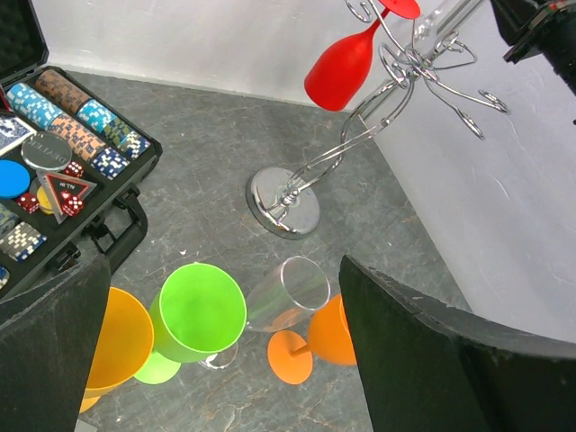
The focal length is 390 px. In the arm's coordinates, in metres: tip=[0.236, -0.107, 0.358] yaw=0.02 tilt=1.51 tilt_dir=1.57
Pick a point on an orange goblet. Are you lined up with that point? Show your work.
Orange goblet: at (330, 344)
Going straight down, the gripper lands at: (122, 378)
Error right in the image ≈ 0.225 m
Error up in the image ≈ 0.064 m
Image right, in the arm's axes = (cos(yaw), sin(yaw)) = (cos(0.02), sin(0.02)) = (1.000, 0.020)
Image up, in the arm's axes = (-sin(yaw), cos(yaw)) = (-0.020, 1.000)
Move = error right × image right + error up × image up = 0.225 × (1.000, 0.020) + 0.064 × (-0.020, 1.000) = (0.224, 0.069) m
Goal = tip + move = (0.236, -0.107) + (0.224, 0.069) = (0.460, -0.038) m
Distance to move = √(0.224² + 0.069²) = 0.234 m
Lined up (within 0.02 m)? 0.234 ≥ 0.02, so no
